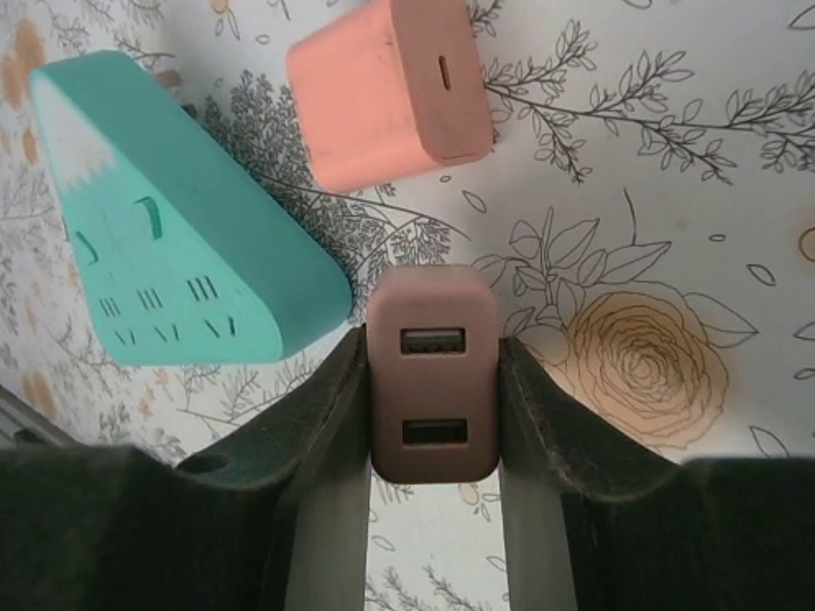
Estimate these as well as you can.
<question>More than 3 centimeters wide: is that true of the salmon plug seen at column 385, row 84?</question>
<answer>Yes.</answer>
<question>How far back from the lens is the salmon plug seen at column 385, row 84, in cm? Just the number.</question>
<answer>14.4</answer>
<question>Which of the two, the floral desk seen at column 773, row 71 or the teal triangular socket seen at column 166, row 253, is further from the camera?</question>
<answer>teal triangular socket</answer>
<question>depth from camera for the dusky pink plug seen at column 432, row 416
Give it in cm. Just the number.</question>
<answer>12.6</answer>
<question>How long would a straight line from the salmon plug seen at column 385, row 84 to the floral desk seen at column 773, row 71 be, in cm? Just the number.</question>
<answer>7.8</answer>
